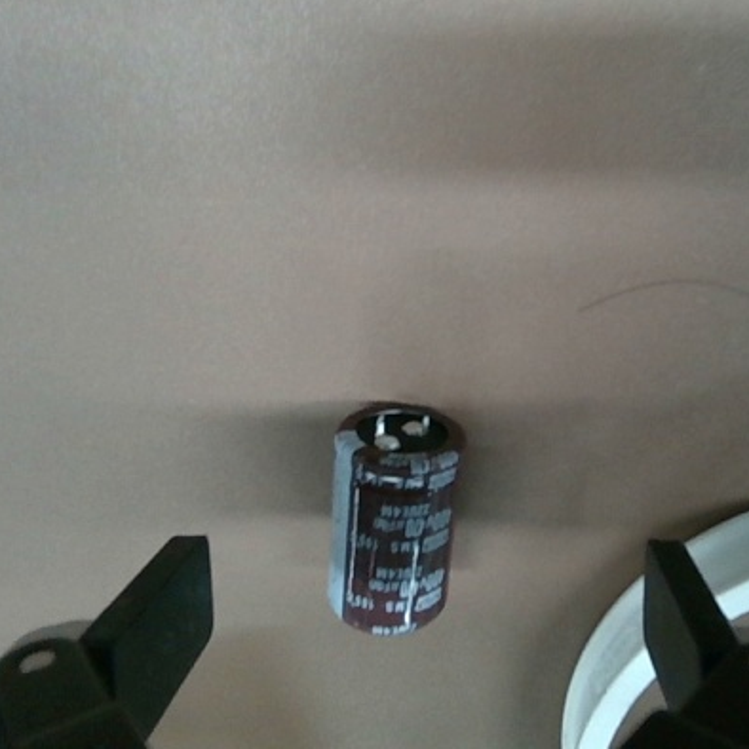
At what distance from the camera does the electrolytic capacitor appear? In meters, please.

around 0.163 meters

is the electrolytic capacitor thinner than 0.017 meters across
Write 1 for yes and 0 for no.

0

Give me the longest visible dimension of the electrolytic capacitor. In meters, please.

around 0.054 meters

